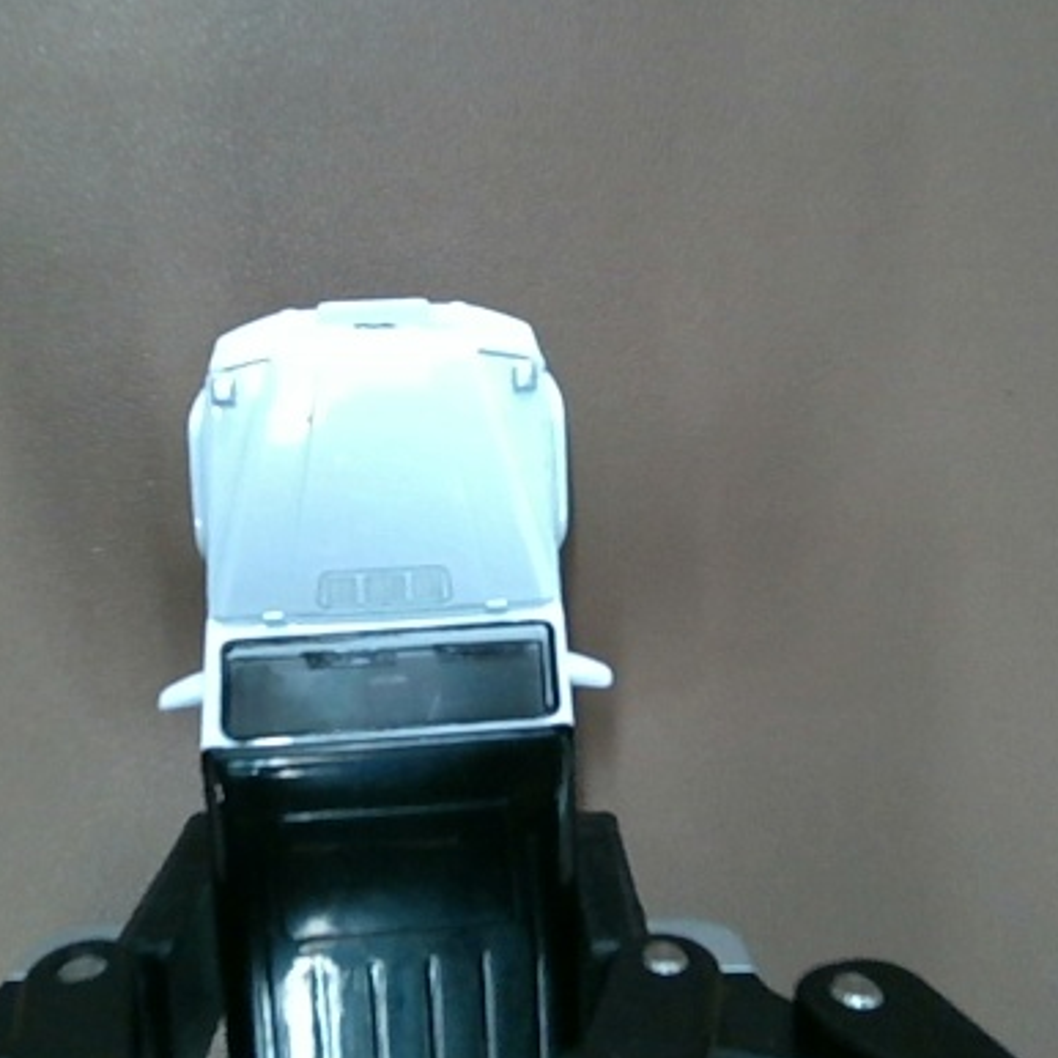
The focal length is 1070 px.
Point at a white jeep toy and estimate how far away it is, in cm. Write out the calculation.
Location: (376, 513)
Edge pixels: (201, 710), (571, 699)
Size in the image = √((571 − 201)² + (710 − 699)²) = 370 px
True size ≈ 4.5 cm
Depth = focal length × true size / size in the image = 1070 × 4.5 / 370 = 13.0 cm
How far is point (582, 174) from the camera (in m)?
0.165
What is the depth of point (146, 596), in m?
0.166
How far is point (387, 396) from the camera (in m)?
0.136
